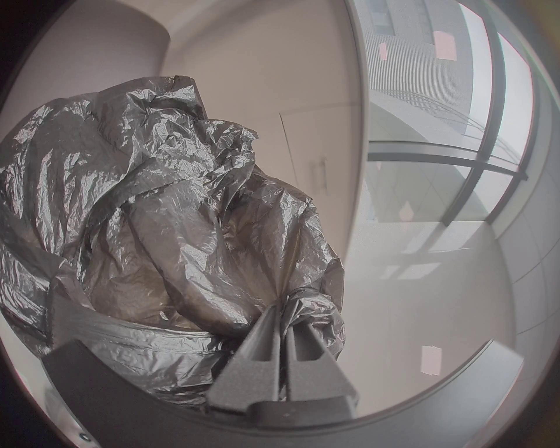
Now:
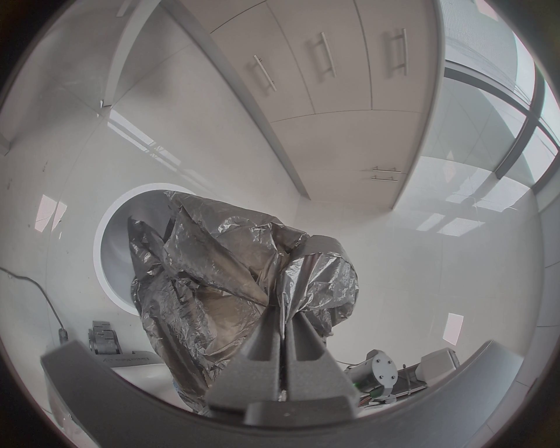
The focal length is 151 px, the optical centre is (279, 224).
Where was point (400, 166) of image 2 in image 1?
[337, 248]
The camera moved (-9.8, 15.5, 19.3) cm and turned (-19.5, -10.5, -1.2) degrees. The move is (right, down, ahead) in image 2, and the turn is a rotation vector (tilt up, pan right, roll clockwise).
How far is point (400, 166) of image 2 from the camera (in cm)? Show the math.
In image 1: (337, 248)
Lens distortion: too large to triangulate
Depth by eye ≈ 60.0 cm
